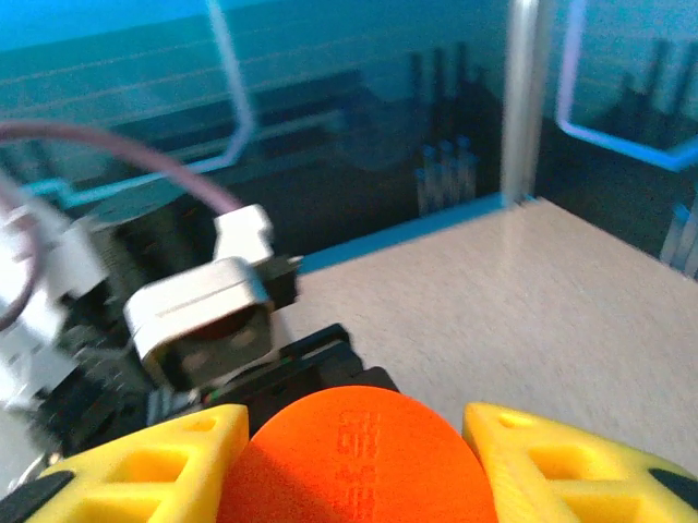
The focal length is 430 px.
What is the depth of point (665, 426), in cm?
43.1
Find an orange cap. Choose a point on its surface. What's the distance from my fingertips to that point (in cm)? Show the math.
Where the fingertips would meet: pixel (356, 424), depth ≈ 9.3 cm
Orange cap: pixel (352, 452), depth ≈ 7.3 cm
Ahead = object depth − fingertip depth = 7.3 − 9.3 = -2.0 cm
Right of the fingertips ≈ -0.1 cm
Down from the fingertips ≈ -0.2 cm
Distance = √(ahead² + right² + down²) = √((-2.0)² + (-0.1)² + (-0.2)²) = 2.0 cm
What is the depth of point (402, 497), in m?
0.068
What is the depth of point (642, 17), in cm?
56.5
